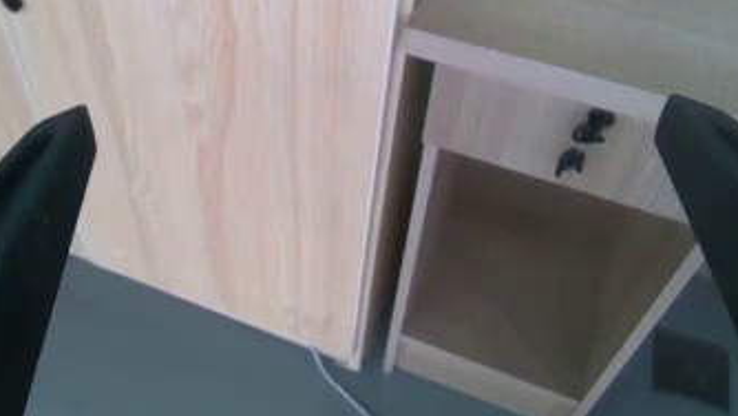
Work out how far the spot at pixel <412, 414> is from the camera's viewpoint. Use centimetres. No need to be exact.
104
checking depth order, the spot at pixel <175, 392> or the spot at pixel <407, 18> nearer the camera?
spot at pixel <407, 18>
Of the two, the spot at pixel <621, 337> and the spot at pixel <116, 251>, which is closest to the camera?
spot at pixel <621, 337>
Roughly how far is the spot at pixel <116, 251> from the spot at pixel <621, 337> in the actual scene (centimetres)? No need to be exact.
67
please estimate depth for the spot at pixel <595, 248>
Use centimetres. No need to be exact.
106
